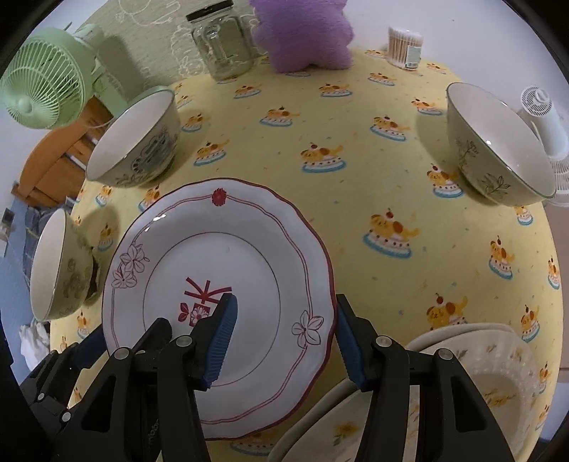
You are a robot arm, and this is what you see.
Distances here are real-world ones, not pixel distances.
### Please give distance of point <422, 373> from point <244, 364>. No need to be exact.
Approx. 10 centimetres.

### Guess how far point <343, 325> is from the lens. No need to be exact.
Approx. 9 centimetres.

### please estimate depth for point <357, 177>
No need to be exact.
Approx. 17 centimetres.

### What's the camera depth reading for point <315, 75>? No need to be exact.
Approx. 23 centimetres.

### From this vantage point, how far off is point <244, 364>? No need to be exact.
Approx. 12 centimetres.

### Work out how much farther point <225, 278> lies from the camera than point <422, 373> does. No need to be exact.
Approx. 9 centimetres.

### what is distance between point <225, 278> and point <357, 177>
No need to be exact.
Approx. 13 centimetres.

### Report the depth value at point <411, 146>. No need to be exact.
Approx. 17 centimetres.

